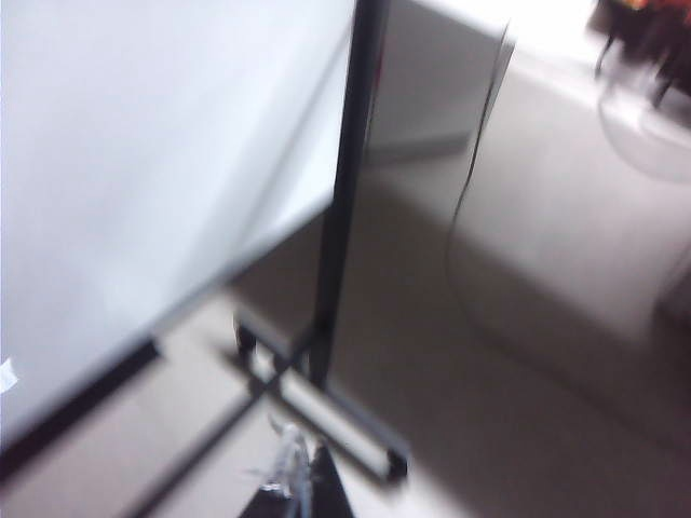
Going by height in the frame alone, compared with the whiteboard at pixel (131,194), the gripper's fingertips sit lower.
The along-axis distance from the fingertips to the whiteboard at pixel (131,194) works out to 30.7 cm.
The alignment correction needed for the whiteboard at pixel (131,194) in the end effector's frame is 17.4 cm left and 6.7 cm down.
